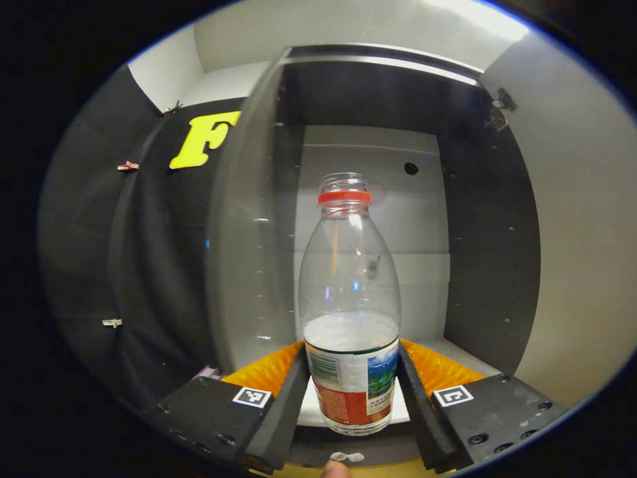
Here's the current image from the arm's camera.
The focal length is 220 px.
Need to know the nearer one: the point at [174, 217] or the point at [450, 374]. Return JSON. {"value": "point at [450, 374]"}
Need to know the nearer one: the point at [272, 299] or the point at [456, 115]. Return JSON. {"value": "point at [272, 299]"}
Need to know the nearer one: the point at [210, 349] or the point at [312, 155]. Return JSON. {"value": "point at [312, 155]"}
